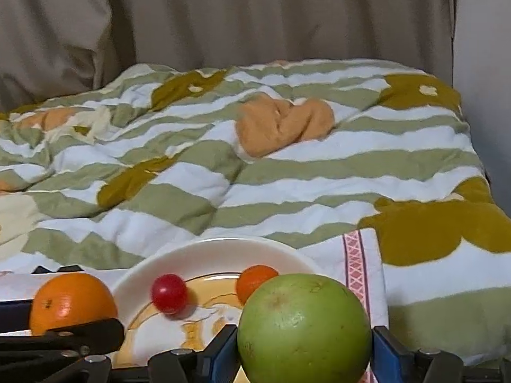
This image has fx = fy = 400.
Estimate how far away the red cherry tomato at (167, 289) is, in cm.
31.4
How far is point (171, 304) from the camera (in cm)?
29.2
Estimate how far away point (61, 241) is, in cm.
66.5
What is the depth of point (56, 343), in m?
0.146
